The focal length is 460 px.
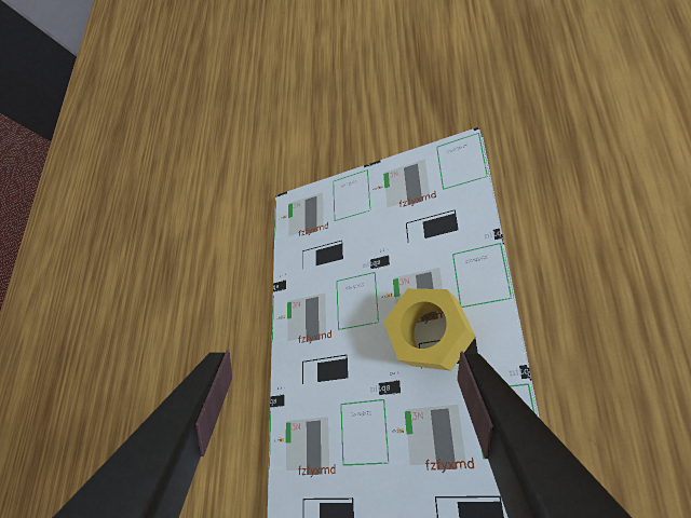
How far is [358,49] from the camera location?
0.378 m

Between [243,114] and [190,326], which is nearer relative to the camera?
[190,326]

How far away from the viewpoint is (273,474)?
0.271 m

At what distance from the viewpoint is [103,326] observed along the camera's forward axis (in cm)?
40.7

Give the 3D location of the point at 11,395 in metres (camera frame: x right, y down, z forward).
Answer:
(-0.313, 0.128, 0.435)

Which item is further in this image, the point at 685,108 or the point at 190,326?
the point at 190,326

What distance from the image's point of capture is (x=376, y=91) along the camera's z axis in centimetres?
35.3

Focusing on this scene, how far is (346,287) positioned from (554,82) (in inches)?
7.10

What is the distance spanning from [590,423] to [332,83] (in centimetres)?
30.1

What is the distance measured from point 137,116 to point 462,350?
44.2 cm

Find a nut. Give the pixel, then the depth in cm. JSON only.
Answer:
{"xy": [410, 316], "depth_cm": 25.3}

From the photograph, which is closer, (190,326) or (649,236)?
(649,236)

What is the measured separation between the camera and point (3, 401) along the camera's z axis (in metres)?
0.437

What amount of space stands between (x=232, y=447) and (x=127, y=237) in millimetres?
236

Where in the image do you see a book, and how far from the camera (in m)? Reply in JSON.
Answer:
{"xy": [341, 353], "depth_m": 0.278}

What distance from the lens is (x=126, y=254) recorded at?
42.8cm

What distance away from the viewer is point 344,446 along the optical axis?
25.7 centimetres

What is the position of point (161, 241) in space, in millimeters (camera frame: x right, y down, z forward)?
(-163, -16, 411)

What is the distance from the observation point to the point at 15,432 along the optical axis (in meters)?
0.412
